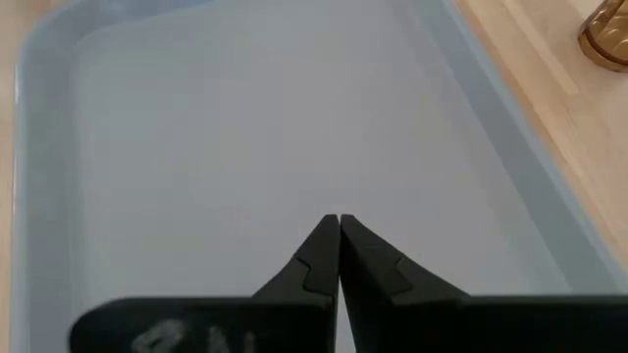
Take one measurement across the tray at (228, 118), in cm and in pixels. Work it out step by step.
True span ~ 35.4 cm
Opposite edges: (15, 182), (528, 127)
Span in the image = sqrt((528 - 15)**2 + (182 - 127)**2) = 516 px
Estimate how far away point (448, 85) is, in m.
0.259
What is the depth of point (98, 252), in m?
0.213
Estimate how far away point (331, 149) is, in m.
0.235
